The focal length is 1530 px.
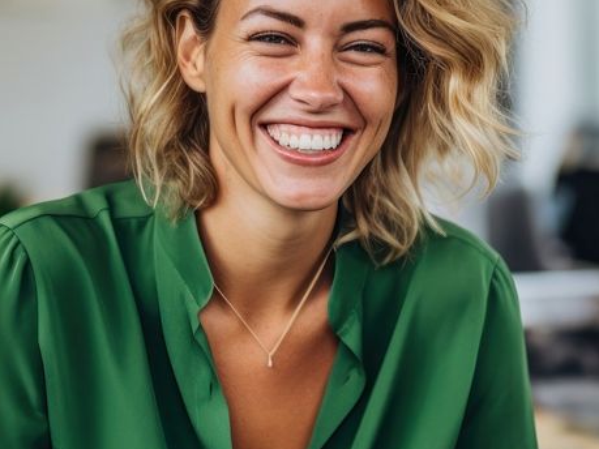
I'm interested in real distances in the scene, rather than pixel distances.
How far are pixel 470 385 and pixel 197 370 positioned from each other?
12.2 inches

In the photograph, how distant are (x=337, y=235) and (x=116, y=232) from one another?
10.7 inches

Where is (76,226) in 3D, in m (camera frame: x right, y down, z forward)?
(-0.24, 0.00, 1.67)

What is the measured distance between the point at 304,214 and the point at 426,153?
0.20 meters

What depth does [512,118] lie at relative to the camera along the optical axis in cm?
205

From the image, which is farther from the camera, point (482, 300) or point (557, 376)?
point (557, 376)

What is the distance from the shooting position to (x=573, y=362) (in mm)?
2912

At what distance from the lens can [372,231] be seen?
1.80 meters

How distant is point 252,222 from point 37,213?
247 mm

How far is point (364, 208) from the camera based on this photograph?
1825mm

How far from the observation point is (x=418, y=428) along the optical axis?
170 cm

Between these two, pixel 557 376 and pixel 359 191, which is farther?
pixel 557 376

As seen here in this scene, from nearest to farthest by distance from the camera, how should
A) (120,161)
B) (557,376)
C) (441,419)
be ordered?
(441,419), (557,376), (120,161)

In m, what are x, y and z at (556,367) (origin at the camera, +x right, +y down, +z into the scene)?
(0.49, 0.27, 2.91)

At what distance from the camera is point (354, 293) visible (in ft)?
5.77

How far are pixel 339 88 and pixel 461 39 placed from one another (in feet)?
0.51

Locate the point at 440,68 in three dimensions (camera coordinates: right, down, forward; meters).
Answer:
(0.16, -0.18, 1.74)

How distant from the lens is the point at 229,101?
166cm

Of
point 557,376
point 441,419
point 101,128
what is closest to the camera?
point 441,419

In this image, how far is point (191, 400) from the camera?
1653 mm

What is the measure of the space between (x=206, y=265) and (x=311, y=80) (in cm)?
24

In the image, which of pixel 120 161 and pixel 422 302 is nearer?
pixel 422 302

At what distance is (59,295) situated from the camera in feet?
5.29
